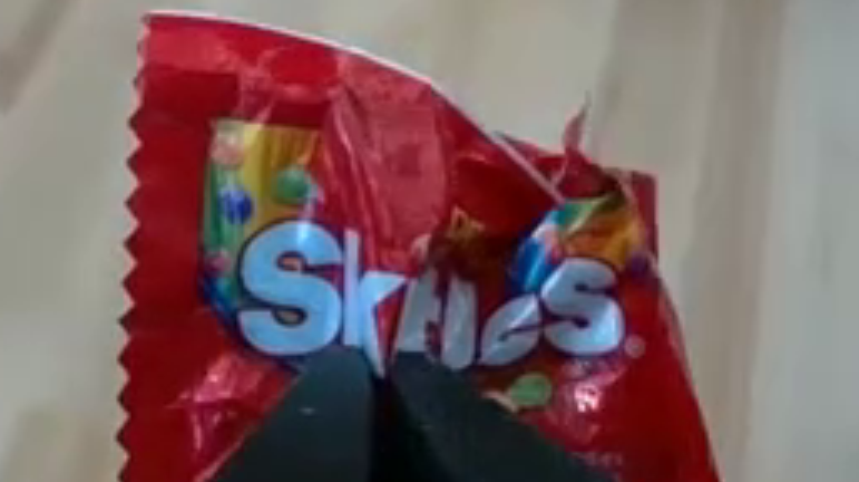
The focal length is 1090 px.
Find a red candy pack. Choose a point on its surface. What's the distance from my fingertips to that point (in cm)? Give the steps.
Where the fingertips would meet: at (380, 397), depth ≈ 11.0 cm
Red candy pack: at (355, 225), depth ≈ 10.3 cm
Ahead = object depth − fingertip depth = 10.3 − 11.0 = -0.7 cm
Right of the fingertips ≈ -0.3 cm
Down from the fingertips ≈ -1.7 cm
Straight-line distance = √(ahead² + right² + down²) = √((-0.7)² + (-0.3)² + (-1.7)²) = 1.9 cm
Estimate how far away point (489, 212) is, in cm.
10.8
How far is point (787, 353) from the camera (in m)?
0.358
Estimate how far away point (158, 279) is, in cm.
10.3
